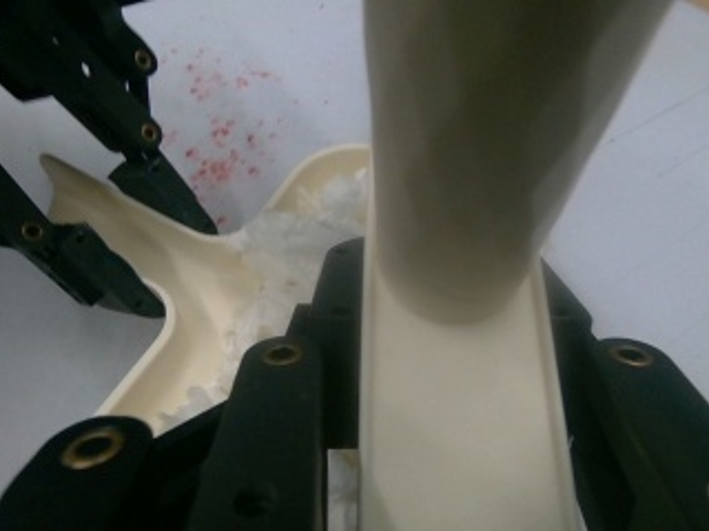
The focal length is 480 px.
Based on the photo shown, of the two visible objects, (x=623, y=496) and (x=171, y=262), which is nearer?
(x=623, y=496)

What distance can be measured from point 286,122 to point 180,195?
104 mm

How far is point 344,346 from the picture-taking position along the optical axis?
0.080m

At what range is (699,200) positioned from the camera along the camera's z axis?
0.209m

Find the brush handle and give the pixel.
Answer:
(475,167)

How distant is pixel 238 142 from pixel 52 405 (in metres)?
0.142

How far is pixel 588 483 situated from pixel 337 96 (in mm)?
240

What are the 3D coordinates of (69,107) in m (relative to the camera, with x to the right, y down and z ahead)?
(-0.089, -0.050, 0.157)

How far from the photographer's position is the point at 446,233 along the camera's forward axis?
0.217ft

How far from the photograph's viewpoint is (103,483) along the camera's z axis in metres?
0.056

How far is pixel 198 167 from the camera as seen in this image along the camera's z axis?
0.794ft

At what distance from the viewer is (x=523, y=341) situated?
0.075 meters

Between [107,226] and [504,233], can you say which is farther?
[107,226]

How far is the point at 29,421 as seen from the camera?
0.175 metres

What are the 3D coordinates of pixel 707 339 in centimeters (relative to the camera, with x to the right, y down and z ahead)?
(13.3, 2.8, 17.1)

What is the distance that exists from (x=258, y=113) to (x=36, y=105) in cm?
12.3

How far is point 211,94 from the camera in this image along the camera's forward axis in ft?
0.904
